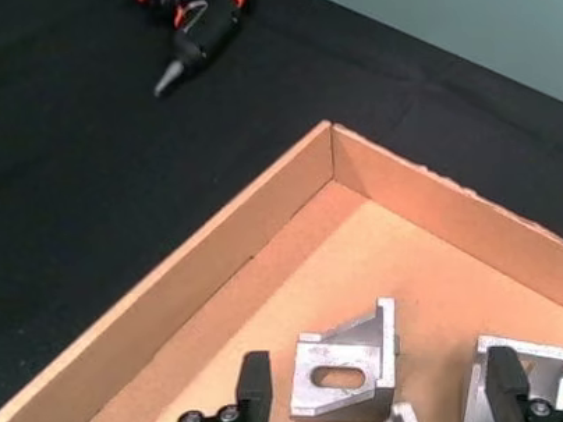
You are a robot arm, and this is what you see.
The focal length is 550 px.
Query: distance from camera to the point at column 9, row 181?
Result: Roughly 0.324 meters
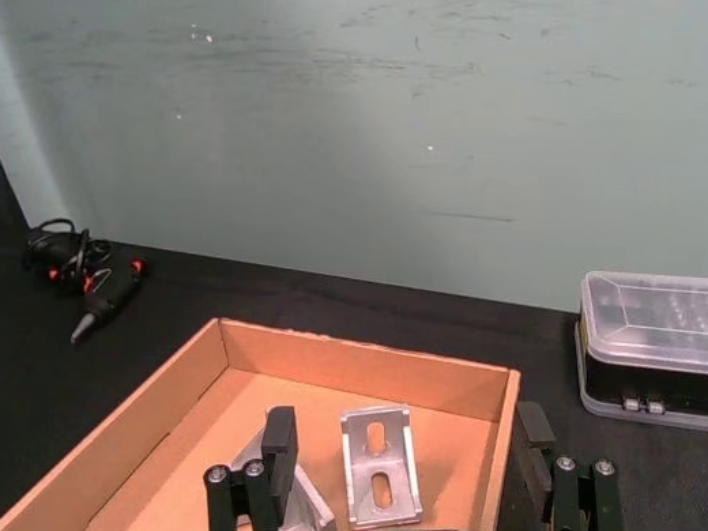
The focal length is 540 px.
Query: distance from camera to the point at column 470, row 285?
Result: Roughly 0.748 meters
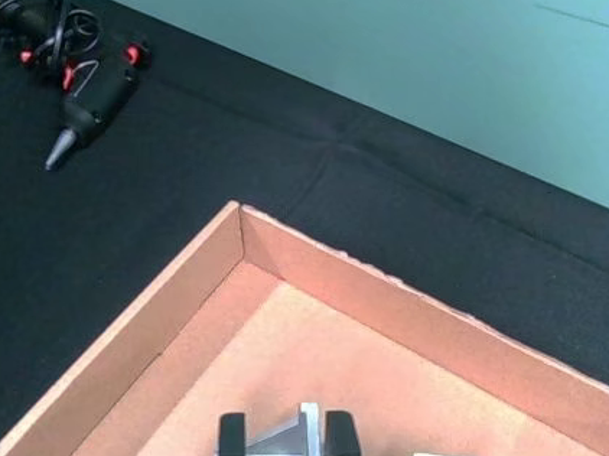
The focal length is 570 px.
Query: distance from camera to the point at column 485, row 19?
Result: Roughly 0.579 meters
